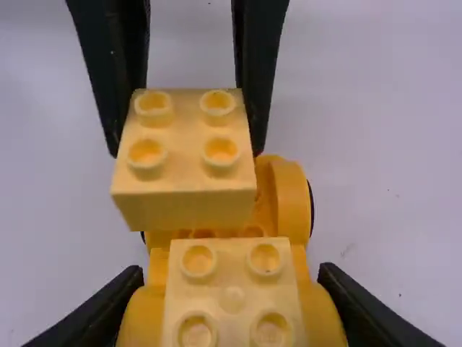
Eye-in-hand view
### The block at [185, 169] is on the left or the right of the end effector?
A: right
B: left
B

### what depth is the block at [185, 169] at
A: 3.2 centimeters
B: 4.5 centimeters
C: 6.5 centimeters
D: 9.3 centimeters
C

